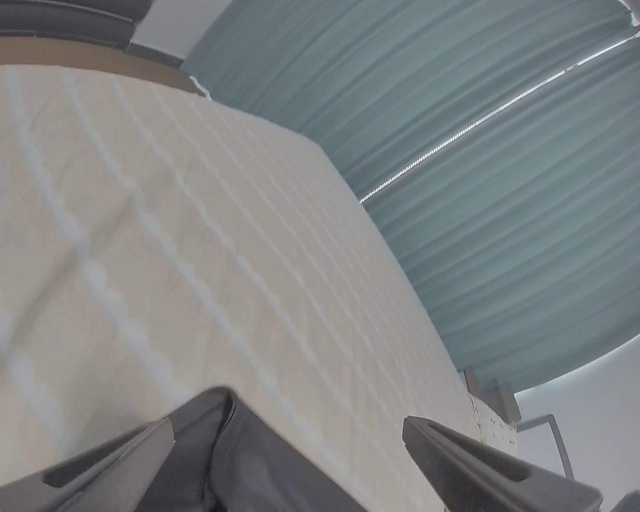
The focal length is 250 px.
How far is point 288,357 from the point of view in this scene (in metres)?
0.258

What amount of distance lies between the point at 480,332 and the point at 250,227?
1651 millimetres

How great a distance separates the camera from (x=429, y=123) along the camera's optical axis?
1247mm

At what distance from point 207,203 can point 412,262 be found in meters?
1.364

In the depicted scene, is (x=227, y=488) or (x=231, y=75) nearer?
(x=227, y=488)

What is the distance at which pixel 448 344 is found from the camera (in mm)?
1524

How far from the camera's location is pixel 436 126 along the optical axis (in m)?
1.240

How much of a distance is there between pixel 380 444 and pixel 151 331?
1.142ft

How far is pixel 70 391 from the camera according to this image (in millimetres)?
88

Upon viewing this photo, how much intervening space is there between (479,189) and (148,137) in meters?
1.456

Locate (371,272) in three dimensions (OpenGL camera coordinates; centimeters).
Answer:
(13.9, -4.4, -68.6)

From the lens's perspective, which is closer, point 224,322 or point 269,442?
point 269,442

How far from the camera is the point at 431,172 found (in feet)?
4.282

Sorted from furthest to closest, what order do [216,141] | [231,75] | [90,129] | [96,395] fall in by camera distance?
[231,75] → [216,141] → [90,129] → [96,395]

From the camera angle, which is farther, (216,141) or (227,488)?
(216,141)

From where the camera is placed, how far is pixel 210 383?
0.555ft

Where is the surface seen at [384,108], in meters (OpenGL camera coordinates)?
(0.359, 0.803, -1.300)

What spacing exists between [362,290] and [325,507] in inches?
16.77

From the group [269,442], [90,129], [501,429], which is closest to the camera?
[269,442]

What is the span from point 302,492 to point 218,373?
0.134 metres

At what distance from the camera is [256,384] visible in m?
0.205

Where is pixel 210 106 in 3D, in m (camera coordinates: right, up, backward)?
(-0.218, 0.325, -0.473)

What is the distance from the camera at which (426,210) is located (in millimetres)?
1371
